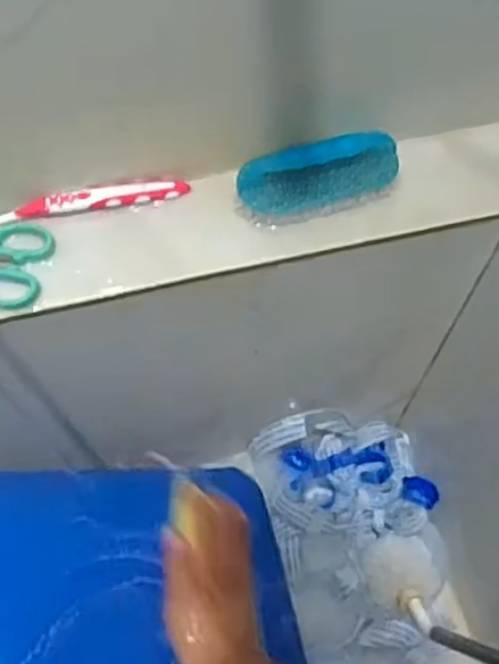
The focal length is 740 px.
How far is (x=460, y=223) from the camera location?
561mm

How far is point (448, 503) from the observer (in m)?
0.898

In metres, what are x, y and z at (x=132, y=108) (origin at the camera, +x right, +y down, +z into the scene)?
(-0.078, -0.149, 0.490)

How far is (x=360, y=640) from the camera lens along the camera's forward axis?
2.558ft

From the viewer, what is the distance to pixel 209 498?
0.602m

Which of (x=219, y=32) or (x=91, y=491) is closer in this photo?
(x=219, y=32)

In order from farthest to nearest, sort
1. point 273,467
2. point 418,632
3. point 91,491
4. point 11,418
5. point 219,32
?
point 273,467
point 418,632
point 11,418
point 91,491
point 219,32

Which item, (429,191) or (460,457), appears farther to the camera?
(460,457)

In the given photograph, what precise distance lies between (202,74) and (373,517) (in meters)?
0.533

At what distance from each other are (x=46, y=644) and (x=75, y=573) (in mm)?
49

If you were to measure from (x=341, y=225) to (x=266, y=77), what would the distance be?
0.399 ft

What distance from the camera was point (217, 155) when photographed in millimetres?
544

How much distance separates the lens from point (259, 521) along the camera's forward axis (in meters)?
0.683

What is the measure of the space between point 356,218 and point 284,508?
1.234 feet

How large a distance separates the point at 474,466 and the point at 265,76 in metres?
0.568

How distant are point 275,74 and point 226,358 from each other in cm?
37.2

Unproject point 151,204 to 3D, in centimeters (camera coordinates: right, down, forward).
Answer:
(-7.3, -9.6, 55.1)

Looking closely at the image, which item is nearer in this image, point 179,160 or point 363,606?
point 179,160

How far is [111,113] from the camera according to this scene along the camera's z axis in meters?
0.491

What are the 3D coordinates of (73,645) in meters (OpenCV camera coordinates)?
(-0.109, 0.194, 0.468)

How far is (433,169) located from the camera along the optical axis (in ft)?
1.885

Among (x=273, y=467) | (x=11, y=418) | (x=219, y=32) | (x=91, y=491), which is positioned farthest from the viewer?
(x=273, y=467)

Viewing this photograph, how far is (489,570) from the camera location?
0.865m
